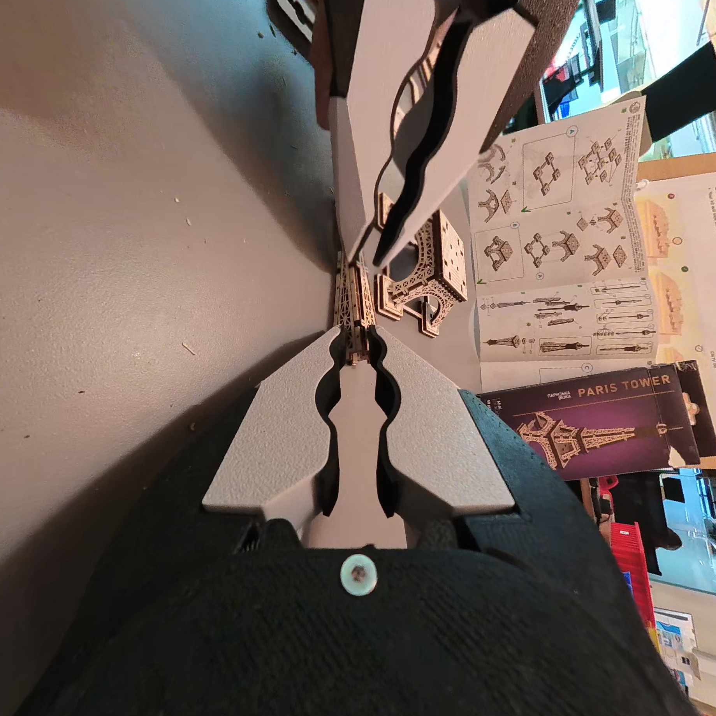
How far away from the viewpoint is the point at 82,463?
8.0 centimetres

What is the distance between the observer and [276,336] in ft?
0.437

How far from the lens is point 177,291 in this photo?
10.3 cm

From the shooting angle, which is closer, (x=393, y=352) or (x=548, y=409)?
(x=393, y=352)

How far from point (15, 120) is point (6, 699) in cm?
13.1

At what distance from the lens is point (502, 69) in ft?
0.389

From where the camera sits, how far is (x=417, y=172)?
0.137 metres

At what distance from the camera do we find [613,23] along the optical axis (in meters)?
4.466

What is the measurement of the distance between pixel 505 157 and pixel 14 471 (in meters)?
0.444

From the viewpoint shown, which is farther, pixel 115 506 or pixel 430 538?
pixel 115 506

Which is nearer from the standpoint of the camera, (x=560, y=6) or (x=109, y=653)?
(x=109, y=653)

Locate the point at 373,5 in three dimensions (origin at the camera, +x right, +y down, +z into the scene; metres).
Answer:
(0.005, -0.112, 0.099)

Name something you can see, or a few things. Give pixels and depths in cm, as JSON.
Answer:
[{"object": "purple kit box", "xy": [591, 423], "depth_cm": 30.0}, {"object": "illustrated instruction sheet", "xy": [558, 241], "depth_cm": 34.5}]

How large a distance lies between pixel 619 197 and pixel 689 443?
0.256 metres

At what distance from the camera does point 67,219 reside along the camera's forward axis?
0.083 metres

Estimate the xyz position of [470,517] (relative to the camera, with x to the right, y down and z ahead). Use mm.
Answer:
(22, 31, 62)

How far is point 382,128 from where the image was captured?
0.120m

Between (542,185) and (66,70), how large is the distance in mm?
402
